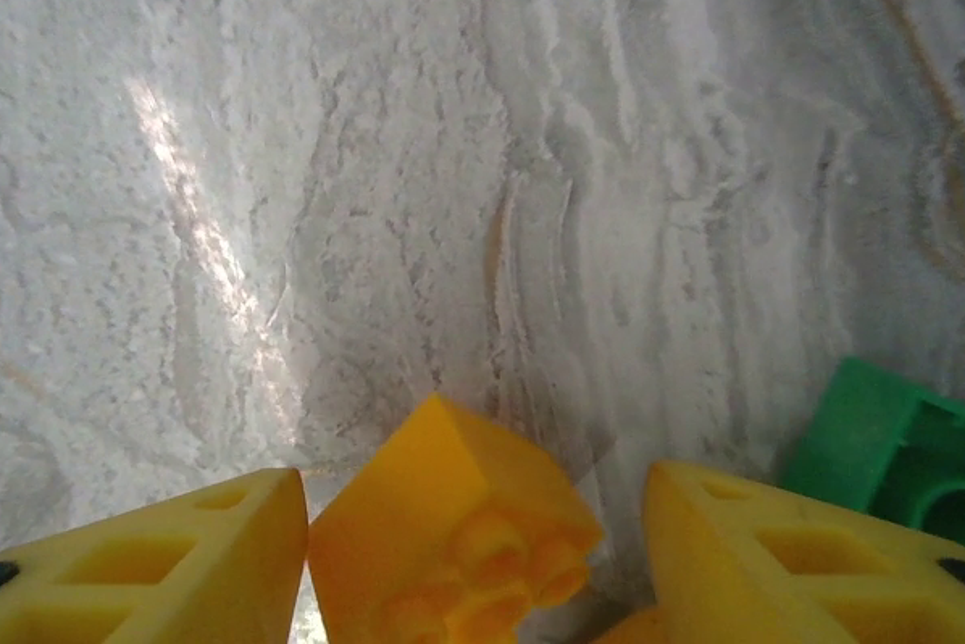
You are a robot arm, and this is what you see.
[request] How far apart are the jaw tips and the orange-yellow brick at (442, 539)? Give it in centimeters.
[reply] I estimate 1.3 cm.
